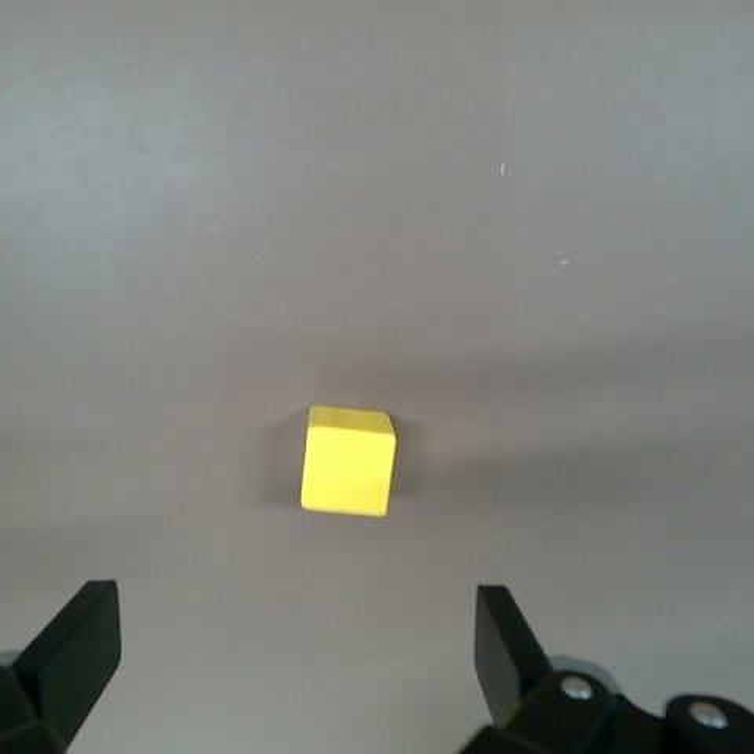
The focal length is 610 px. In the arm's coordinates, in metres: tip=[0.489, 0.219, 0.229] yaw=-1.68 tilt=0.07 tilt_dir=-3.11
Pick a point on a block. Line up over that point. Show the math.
Block: pixel (349, 461)
Going straight down, the gripper lands at: (317, 427)
Gap right in the image ≈ 0.017 m
Gap up in the image ≈ -0.019 m
Image right, in the arm's axes = (cos(yaw), sin(yaw)) = (cos(-1.68), sin(-1.68)) = (-0.109, -0.994)
Image up, in the arm's axes = (-sin(yaw), cos(yaw)) = (0.994, -0.109)
Move = gap right * image right + gap up * image up = 0.017 * (-0.109, -0.994) + (-0.019) * (0.994, -0.109) = (-0.021, -0.015) m
Goal = tip + move = (0.489, 0.219) + (-0.021, -0.015) = (0.468, 0.204) m
Length of the move = sqrt((-0.021)^2 + (-0.015)^2) = 0.026 m
Already lined up (within 0.02 m)? 0.026 >= 0.02, so no
